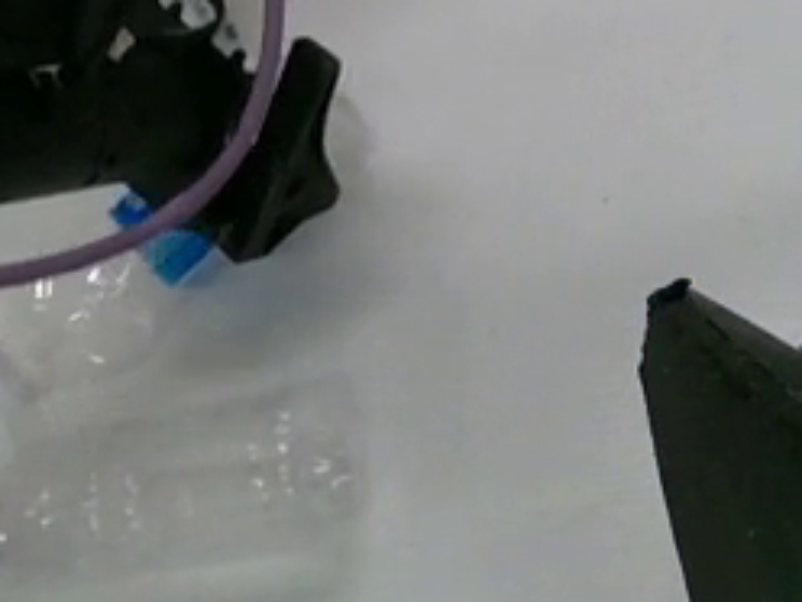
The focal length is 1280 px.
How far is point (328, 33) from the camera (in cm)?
68.8
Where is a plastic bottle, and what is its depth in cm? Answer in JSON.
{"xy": [250, 477], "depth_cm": 57.6}
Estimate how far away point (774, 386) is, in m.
0.109
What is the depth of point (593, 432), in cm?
52.9
